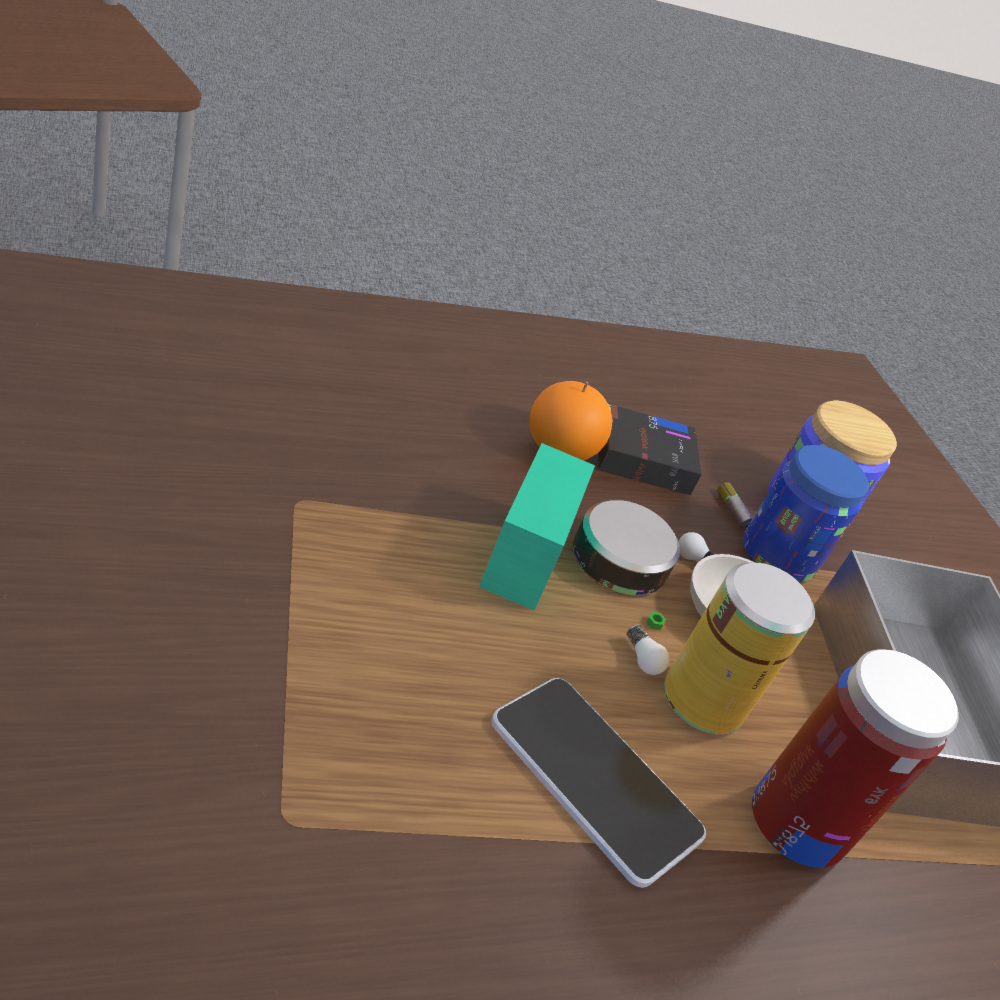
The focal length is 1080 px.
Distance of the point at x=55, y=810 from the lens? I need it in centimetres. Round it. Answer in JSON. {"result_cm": 61}
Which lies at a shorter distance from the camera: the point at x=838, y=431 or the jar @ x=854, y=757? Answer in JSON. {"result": "jar @ x=854, y=757"}
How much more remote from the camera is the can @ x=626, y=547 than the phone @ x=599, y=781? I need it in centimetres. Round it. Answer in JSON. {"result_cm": 15}
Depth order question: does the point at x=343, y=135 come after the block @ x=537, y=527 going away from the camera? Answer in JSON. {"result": true}
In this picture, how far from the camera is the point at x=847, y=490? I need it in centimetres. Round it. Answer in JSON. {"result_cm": 90}
